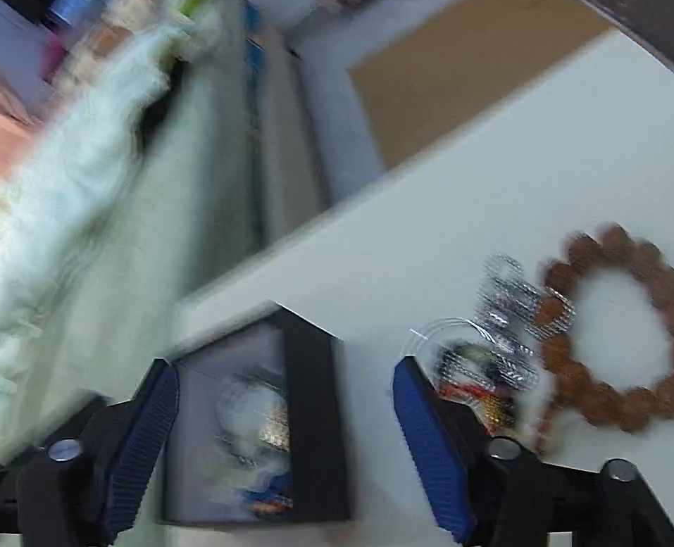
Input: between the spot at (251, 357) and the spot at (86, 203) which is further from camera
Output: spot at (86, 203)
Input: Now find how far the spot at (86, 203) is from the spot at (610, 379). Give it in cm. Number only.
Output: 78.7
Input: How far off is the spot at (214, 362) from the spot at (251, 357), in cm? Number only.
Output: 2.8
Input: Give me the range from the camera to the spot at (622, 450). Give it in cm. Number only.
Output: 15.1
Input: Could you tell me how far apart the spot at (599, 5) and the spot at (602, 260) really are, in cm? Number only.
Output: 98.9
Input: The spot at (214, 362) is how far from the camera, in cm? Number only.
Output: 28.8
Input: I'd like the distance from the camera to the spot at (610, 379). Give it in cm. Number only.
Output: 16.9
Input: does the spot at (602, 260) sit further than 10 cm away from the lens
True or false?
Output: True.
